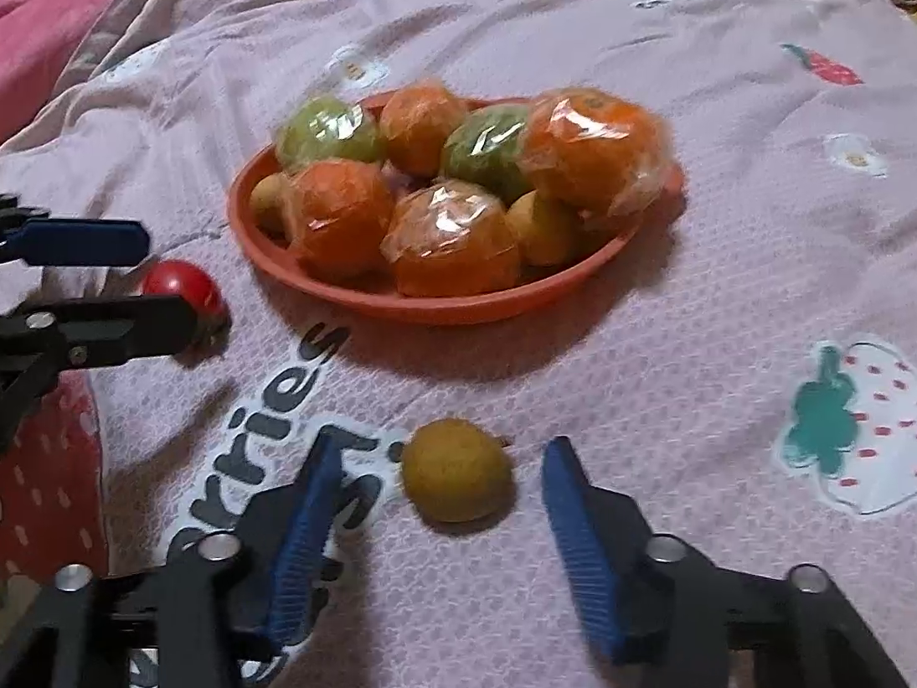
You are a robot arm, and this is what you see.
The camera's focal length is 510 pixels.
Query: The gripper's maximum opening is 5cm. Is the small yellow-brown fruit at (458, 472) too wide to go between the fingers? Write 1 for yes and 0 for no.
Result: 0
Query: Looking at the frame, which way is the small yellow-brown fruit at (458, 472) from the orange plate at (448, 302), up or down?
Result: Down.
